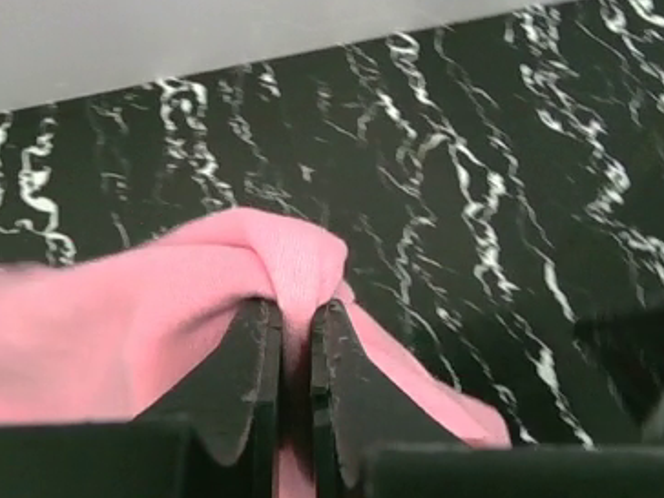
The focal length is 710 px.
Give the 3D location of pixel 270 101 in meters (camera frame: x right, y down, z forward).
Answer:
(-0.055, -0.131, 0.627)

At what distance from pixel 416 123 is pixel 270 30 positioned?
15.3 cm

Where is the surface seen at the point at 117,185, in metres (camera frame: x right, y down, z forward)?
(-0.176, -0.053, 0.578)

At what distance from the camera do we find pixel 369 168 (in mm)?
598

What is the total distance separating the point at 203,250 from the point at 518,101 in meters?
0.554

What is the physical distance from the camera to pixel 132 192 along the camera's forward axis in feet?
1.887

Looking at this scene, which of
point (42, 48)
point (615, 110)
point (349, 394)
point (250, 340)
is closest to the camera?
point (349, 394)

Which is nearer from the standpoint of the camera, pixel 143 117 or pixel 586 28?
pixel 143 117

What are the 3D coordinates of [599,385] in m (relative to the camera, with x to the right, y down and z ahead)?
(0.192, 0.098, 0.520)

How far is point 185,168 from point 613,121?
0.380 metres

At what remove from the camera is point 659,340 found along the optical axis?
1.105 feet

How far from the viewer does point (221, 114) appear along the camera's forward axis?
0.618 m

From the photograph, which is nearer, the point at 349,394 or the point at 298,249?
the point at 349,394

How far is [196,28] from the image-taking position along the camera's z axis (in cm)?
59.2

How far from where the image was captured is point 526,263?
56.4cm

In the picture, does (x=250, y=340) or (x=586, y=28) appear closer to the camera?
(x=250, y=340)

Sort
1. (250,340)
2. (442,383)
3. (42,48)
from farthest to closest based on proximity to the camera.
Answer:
1. (42,48)
2. (442,383)
3. (250,340)

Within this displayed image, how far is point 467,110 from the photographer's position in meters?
0.634

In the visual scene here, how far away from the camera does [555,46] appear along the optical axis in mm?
677

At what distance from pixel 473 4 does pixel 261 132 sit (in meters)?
0.245

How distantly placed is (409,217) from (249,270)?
1.476ft

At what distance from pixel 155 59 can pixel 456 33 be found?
0.933 ft

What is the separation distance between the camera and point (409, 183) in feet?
1.950
